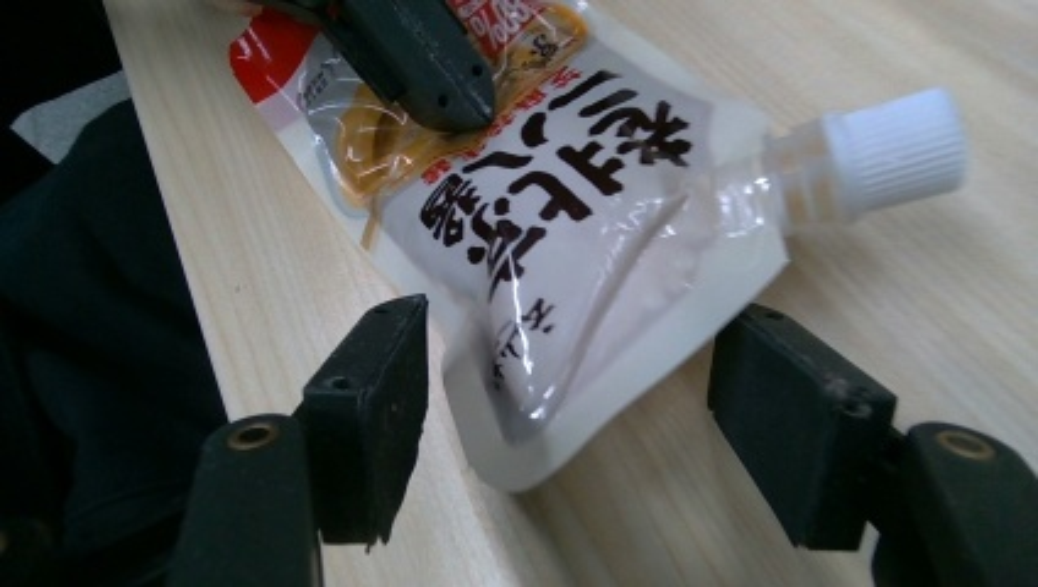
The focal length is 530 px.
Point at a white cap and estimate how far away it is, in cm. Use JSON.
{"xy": [894, 140], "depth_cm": 9.0}
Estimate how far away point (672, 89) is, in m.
0.12
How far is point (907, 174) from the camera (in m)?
0.09
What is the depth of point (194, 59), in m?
0.20
